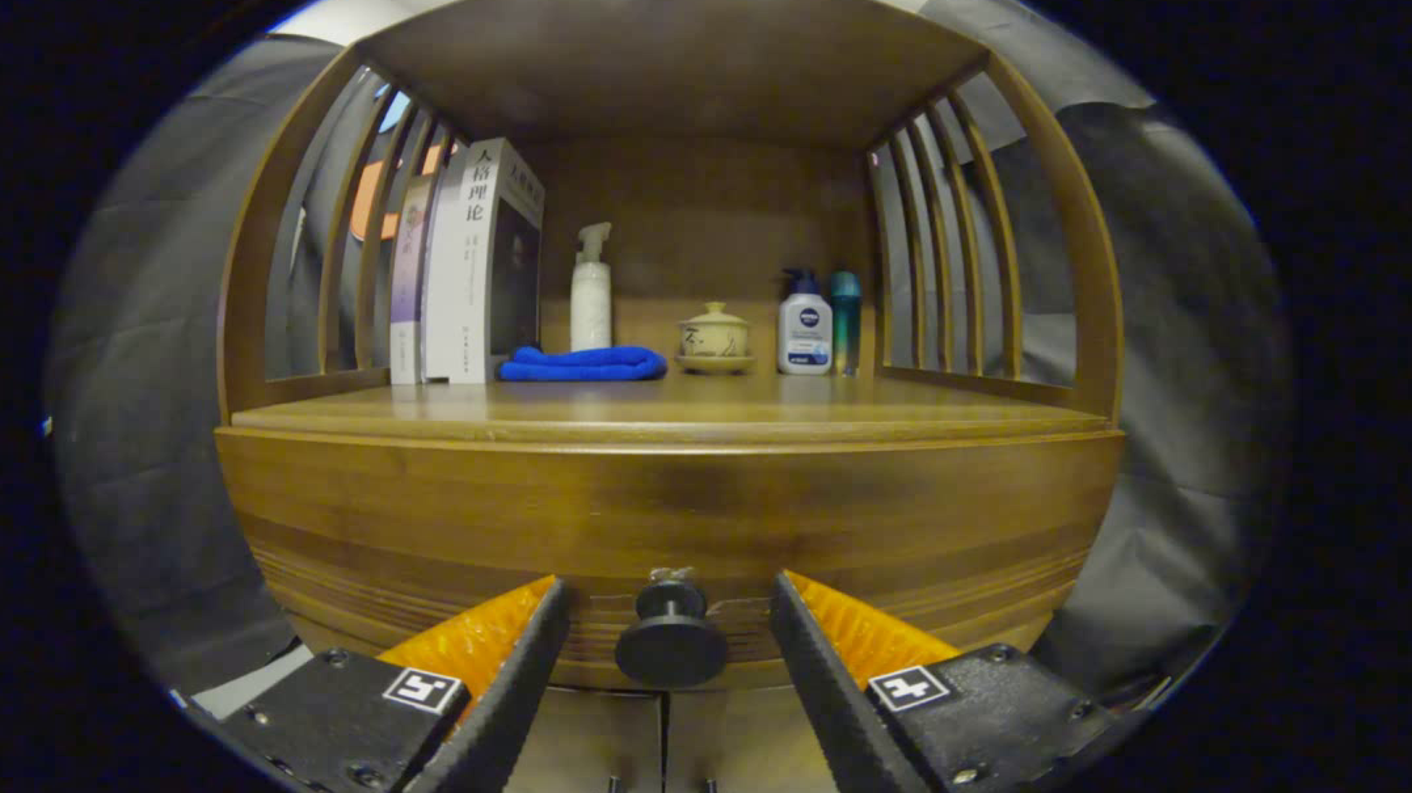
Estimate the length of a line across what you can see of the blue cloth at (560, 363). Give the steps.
Real size ~ 14.0 cm
Edges: (504, 363), (665, 363)
Size in the image = 665 - 504 = 161 px
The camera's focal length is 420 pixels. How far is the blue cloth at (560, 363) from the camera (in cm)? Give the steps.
Distance from the camera = focal length * real size / size in the image = 420 * 14.0 / 161 = 36.5 cm
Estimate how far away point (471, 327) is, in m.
0.315
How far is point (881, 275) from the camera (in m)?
0.444
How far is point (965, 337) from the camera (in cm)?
31.7
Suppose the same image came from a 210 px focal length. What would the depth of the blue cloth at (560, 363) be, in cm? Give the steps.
Distance from the camera = focal length * real size / size in the image = 210 * 14.0 / 161 = 18.3 cm
